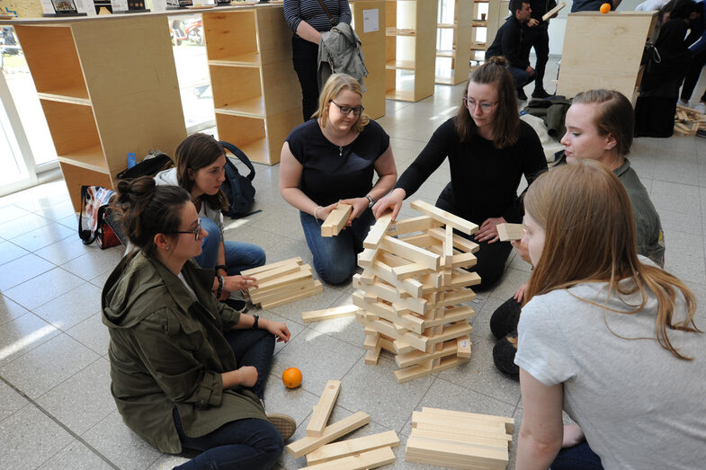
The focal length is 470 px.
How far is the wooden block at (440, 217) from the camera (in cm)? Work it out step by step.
Opposite edges: (410, 202), (475, 231)
Actual span ≈ 35.2 cm
Span in pixels = sqrt((475 - 410)^2 + (231 - 202)^2) = 71 px
Distance from the camera = focal length * actual span / span in pixels = 470 * 35.2 / 71 = 233.0 cm
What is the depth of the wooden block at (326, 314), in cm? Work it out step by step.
Opposite edges: (301, 317), (358, 309)
Actual span ≈ 32.1 cm
Span in pixels = sqrt((358 - 301)^2 + (317 - 309)^2) = 58 px
Distance from the camera = focal length * actual span / span in pixels = 470 * 32.1 / 58 = 260.1 cm
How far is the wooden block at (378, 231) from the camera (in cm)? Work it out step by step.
Opposite edges: (390, 213), (365, 248)
Actual span ≈ 20.1 cm
Span in pixels = sqrt((390 - 365)^2 + (248 - 213)^2) = 43 px
Distance from the camera = focal length * actual span / span in pixels = 470 * 20.1 / 43 = 219.7 cm
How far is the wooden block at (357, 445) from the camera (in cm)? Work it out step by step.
Opposite edges: (305, 457), (398, 437)
Actual span ≈ 37.1 cm
Span in pixels = sqrt((398 - 305)^2 + (457 - 437)^2) = 95 px
Distance from the camera = focal length * actual span / span in pixels = 470 * 37.1 / 95 = 183.5 cm
